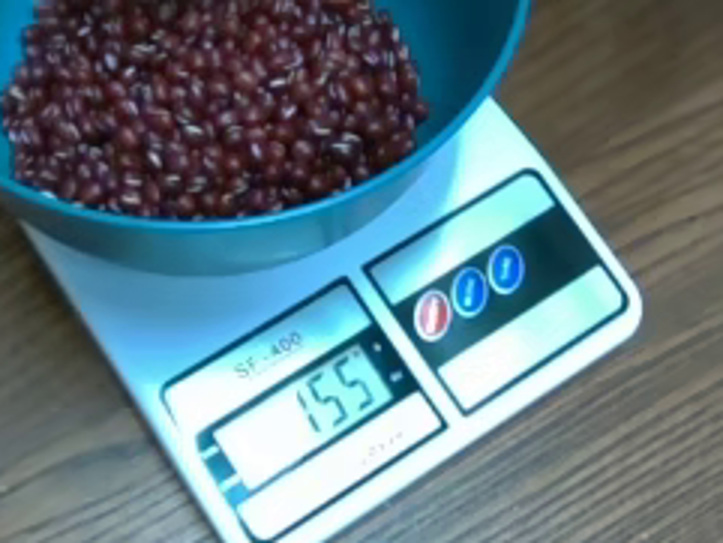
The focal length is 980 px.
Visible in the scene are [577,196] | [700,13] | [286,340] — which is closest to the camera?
[286,340]

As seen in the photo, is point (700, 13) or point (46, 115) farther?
point (700, 13)

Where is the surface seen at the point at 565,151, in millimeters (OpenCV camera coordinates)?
(71, -41, 356)

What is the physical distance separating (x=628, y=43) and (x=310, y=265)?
16.1cm

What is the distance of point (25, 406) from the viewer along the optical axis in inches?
11.57

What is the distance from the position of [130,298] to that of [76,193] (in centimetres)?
3.8

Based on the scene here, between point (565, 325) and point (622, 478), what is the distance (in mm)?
51

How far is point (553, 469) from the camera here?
30.4 centimetres

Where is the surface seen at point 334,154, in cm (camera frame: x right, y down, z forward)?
(-0.8, -3.2, 27.8)

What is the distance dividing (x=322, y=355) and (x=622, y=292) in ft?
0.323

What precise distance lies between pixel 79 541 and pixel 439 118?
0.160 meters

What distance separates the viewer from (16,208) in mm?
225

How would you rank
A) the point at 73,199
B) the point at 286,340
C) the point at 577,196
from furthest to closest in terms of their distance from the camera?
the point at 577,196 > the point at 286,340 > the point at 73,199

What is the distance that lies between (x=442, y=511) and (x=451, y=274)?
0.239ft

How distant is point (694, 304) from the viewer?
335 millimetres

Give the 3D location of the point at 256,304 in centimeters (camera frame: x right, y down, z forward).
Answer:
(-3.2, 1.0, 29.3)

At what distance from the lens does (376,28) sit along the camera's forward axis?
30.1cm

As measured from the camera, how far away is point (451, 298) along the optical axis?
0.305 m

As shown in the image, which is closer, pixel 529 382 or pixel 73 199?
pixel 73 199

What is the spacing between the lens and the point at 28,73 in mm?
287

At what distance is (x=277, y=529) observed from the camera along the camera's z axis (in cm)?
27.1

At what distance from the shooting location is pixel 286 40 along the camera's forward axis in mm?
293

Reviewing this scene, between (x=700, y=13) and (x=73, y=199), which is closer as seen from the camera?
(x=73, y=199)
